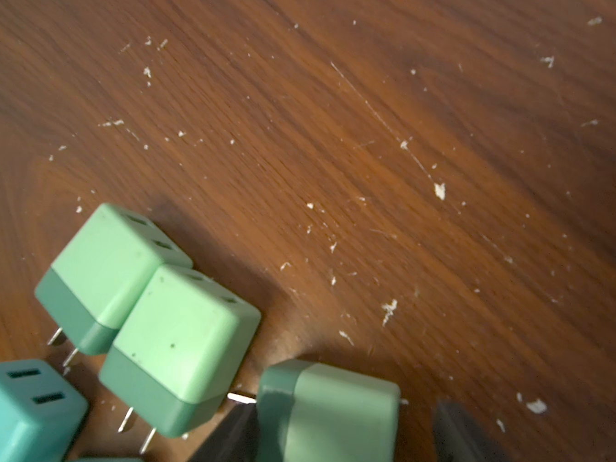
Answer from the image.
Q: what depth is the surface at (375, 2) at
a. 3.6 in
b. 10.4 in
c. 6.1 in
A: c. 6.1 in
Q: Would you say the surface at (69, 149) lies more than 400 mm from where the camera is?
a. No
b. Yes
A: a. No
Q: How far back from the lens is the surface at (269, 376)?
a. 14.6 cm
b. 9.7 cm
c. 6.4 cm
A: b. 9.7 cm
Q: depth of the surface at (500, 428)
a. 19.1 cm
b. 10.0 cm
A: b. 10.0 cm
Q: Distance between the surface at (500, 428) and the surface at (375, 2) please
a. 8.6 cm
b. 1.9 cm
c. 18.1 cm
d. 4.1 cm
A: c. 18.1 cm
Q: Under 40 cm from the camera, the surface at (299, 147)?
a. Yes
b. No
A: a. Yes
